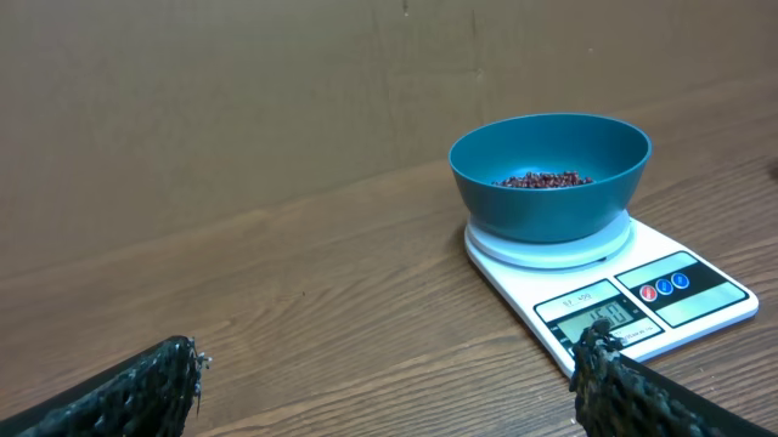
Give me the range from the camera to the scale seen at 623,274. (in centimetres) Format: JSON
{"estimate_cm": 30.7}
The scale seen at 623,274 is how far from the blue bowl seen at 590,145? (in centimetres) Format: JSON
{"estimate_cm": 14.5}
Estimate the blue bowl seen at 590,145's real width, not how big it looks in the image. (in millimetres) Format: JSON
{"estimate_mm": 138}
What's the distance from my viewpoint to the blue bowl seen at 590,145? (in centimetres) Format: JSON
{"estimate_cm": 39.0}
